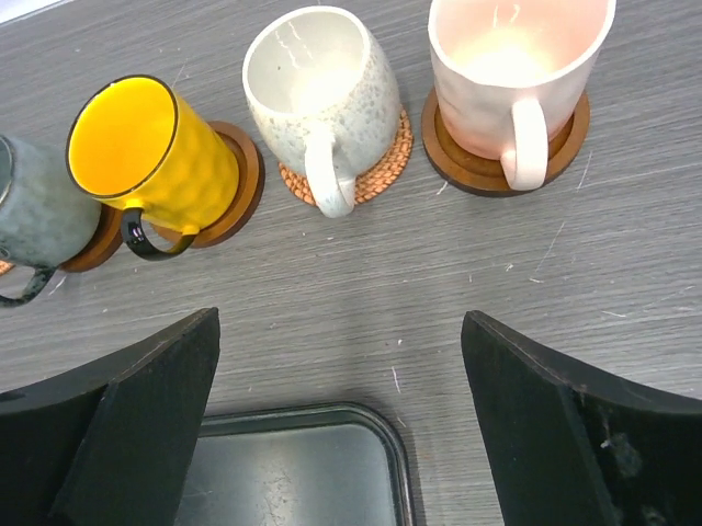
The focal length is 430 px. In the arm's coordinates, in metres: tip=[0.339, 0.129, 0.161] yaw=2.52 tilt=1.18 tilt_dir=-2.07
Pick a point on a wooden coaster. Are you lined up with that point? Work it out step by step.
Wooden coaster: pixel (474, 174)
Where the gripper would land if lowered vertically: (406, 356)
Error right in the picture ≈ 0.054 m
Error up in the picture ≈ 0.116 m
Picture right, in the arm's axes = (cos(yaw), sin(yaw)) = (cos(2.52), sin(2.52)) = (-0.813, 0.582)
Picture up, in the arm's axes = (-sin(yaw), cos(yaw)) = (-0.582, -0.813)
Move = error right · picture right + error up · picture up = 0.054 · (-0.813, 0.582) + 0.116 · (-0.582, -0.813) = (-0.111, -0.063) m
Goal = tip + move = (0.339, 0.129) + (-0.111, -0.063) = (0.228, 0.066) m
Distance to move = √((-0.111)² + (-0.063)²) = 0.128 m
Lined up (within 0.02 m)? 0.128 ≥ 0.02, so no
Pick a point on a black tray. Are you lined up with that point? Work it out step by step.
Black tray: pixel (318, 465)
Where the gripper would land if lowered vertically: (406, 356)
Error right in the picture ≈ -0.061 m
Error up in the picture ≈ -0.068 m
Picture right, in the arm's axes = (cos(yaw), sin(yaw)) = (cos(2.52), sin(2.52)) = (-0.813, 0.582)
Picture up, in the arm's axes = (-sin(yaw), cos(yaw)) = (-0.582, -0.813)
Move = error right · picture right + error up · picture up = -0.061 · (-0.813, 0.582) + (-0.068) · (-0.582, -0.813) = (0.089, 0.020) m
Goal = tip + move = (0.339, 0.129) + (0.089, 0.020) = (0.428, 0.149) m
Distance to move = √(0.089² + 0.020²) = 0.091 m
Lined up (within 0.02 m)? 0.091 ≥ 0.02, so no
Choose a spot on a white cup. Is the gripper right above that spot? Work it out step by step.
White cup: pixel (320, 84)
Where the gripper would land if lowered vertically: (406, 356)
Error right in the picture ≈ -0.035 m
Error up in the picture ≈ 0.166 m
Picture right, in the arm's axes = (cos(yaw), sin(yaw)) = (cos(2.52), sin(2.52)) = (-0.813, 0.582)
Picture up, in the arm's axes = (-sin(yaw), cos(yaw)) = (-0.582, -0.813)
Move = error right · picture right + error up · picture up = -0.035 · (-0.813, 0.582) + 0.166 · (-0.582, -0.813) = (-0.068, -0.155) m
Goal = tip + move = (0.339, 0.129) + (-0.068, -0.155) = (0.271, -0.026) m
Distance to move = √((-0.068)² + (-0.155)²) = 0.169 m
Lined up (within 0.02 m)? 0.169 ≥ 0.02, so no
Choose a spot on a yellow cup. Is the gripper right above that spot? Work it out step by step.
Yellow cup: pixel (143, 153)
Where the gripper would land if lowered vertically: (406, 356)
Error right in the picture ≈ -0.178 m
Error up in the picture ≈ 0.148 m
Picture right, in the arm's axes = (cos(yaw), sin(yaw)) = (cos(2.52), sin(2.52)) = (-0.813, 0.582)
Picture up, in the arm's axes = (-sin(yaw), cos(yaw)) = (-0.582, -0.813)
Move = error right · picture right + error up · picture up = -0.178 · (-0.813, 0.582) + 0.148 · (-0.582, -0.813) = (0.059, -0.224) m
Goal = tip + move = (0.339, 0.129) + (0.059, -0.224) = (0.398, -0.095) m
Distance to move = √(0.059² + (-0.224)²) = 0.232 m
Lined up (within 0.02 m)? 0.232 ≥ 0.02, so no
